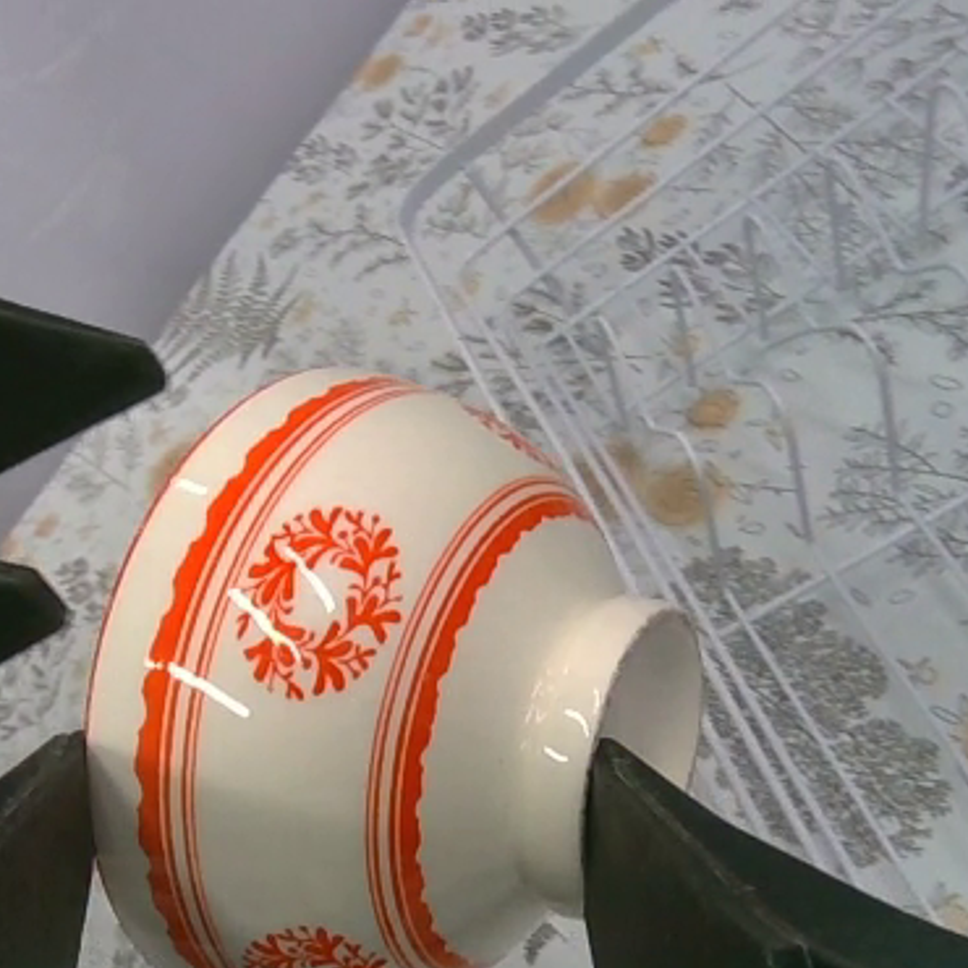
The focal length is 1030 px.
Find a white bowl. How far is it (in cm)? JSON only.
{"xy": [372, 644], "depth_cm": 13.2}
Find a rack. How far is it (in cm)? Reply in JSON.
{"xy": [833, 299], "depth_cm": 40.2}
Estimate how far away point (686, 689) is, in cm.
16.2
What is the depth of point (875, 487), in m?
0.361
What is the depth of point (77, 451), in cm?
69.4
